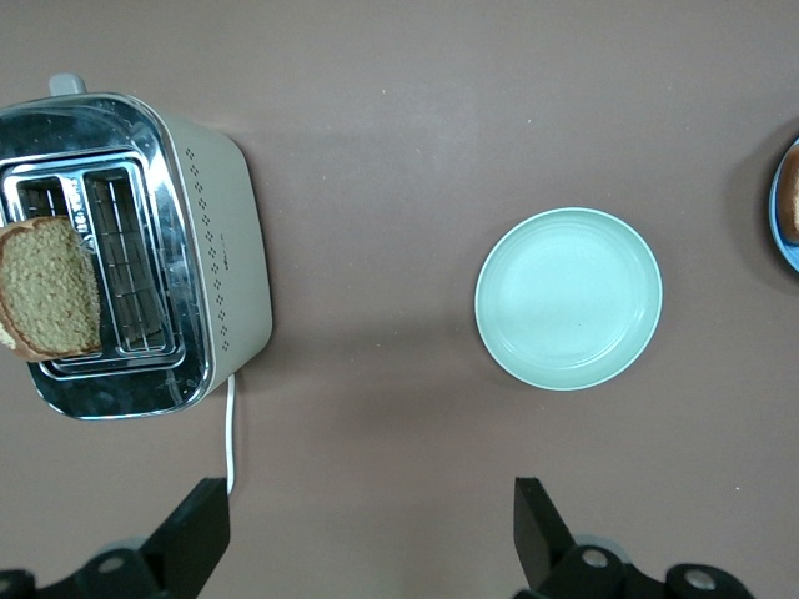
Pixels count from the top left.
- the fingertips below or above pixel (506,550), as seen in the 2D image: above
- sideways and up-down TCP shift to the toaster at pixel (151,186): 6.9 in to the left, 5.2 in up
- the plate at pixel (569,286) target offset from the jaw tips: 7.6 in to the right, 2.0 in up, 14.7 in forward
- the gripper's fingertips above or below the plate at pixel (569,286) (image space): below
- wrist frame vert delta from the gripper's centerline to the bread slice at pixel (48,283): 2.4 in up
